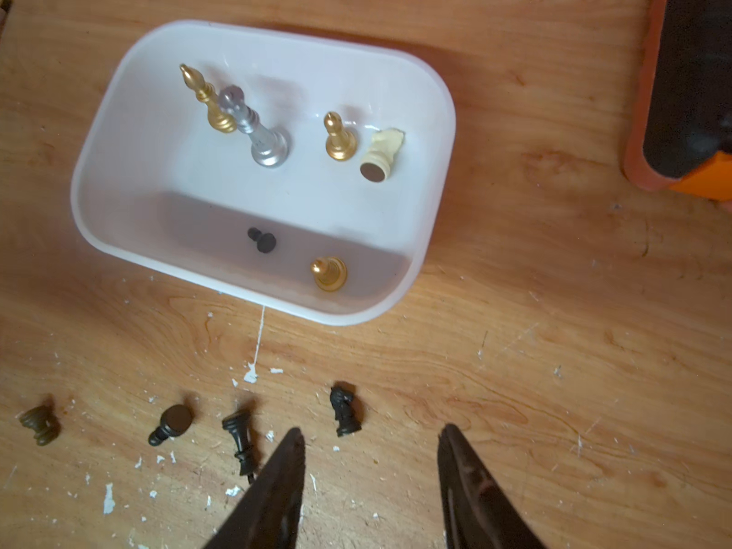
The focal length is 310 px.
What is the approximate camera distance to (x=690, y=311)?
202 mm

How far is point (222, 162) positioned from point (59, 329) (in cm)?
19.8

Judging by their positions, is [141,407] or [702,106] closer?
[702,106]

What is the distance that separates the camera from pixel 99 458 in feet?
0.83

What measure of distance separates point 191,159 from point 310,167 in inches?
4.48

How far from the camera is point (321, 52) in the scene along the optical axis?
207 mm

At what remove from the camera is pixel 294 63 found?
224 mm

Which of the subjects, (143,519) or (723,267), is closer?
(723,267)

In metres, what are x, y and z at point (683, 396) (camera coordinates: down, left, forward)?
(0.074, -0.206, 0.196)

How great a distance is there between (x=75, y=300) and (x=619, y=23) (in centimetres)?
51.1

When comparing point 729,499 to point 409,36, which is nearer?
point 729,499

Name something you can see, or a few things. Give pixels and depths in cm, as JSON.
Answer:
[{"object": "cream knight", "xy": [381, 154], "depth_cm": 23.3}, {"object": "black knight", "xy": [346, 411], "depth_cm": 21.8}, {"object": "small black pawn", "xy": [263, 240], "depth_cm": 24.4}]

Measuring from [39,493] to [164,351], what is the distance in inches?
5.56

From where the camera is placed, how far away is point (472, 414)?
215 mm

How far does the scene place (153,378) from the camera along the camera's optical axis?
25.8 cm

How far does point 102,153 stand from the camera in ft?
0.74

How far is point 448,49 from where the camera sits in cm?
26.1

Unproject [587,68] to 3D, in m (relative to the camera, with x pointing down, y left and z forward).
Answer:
(-0.154, -0.178, 0.239)
